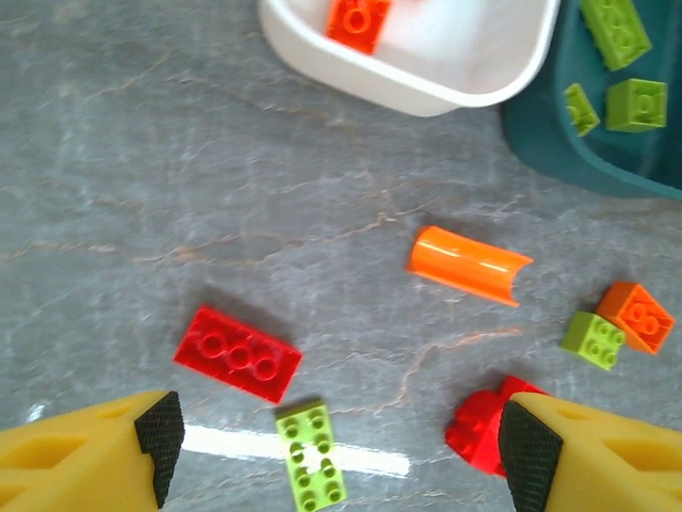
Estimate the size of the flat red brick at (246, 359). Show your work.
Actual size ~ 6.3 cm
Opposite edges: (187, 332), (291, 380)
Size in the image = sqrt((291 - 187)**2 + (380 - 332)**2) = 115 px
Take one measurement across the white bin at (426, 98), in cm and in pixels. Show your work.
Actual size ~ 14.7 cm
Opposite edges: (280, 58), (545, 58)
Size in the image = 545 - 280 = 265 px
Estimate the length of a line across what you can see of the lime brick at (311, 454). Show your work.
Actual size ~ 3.1 cm
Opposite edges: (286, 461), (336, 449)
Size in the image = sqrt((336 - 286)**2 + (461 - 449)**2) = 51 px
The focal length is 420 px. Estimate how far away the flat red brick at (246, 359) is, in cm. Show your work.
Depth = focal length * actual size / size in the image = 420 * 6.3 / 115 = 23.0 cm
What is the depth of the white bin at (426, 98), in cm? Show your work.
Depth = focal length * actual size / size in the image = 420 * 14.7 / 265 = 23.3 cm
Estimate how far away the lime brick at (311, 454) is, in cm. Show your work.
Depth = focal length * actual size / size in the image = 420 * 3.1 / 51 = 25.5 cm
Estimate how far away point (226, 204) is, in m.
0.25
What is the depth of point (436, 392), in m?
0.29
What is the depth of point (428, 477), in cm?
28.7
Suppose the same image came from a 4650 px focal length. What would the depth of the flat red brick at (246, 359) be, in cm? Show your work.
Depth = focal length * actual size / size in the image = 4650 * 6.3 / 115 = 254.7 cm
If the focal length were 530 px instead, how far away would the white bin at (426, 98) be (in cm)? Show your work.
Depth = focal length * actual size / size in the image = 530 * 14.7 / 265 = 29.4 cm
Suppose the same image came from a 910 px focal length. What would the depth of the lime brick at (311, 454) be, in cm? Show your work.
Depth = focal length * actual size / size in the image = 910 * 3.1 / 51 = 55.3 cm
